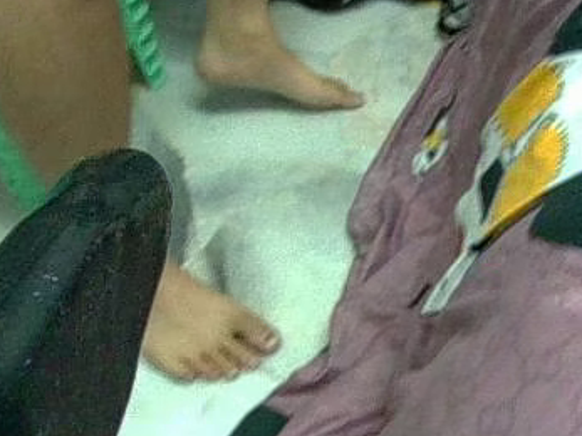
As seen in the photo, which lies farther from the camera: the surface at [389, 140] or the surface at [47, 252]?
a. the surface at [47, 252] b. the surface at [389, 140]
b. the surface at [389, 140]
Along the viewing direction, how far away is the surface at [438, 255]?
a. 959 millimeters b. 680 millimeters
b. 680 millimeters
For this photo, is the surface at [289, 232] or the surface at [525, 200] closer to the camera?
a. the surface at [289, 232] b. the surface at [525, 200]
b. the surface at [525, 200]
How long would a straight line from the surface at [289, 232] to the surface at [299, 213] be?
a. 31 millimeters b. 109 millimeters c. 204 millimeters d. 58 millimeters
a. 31 millimeters
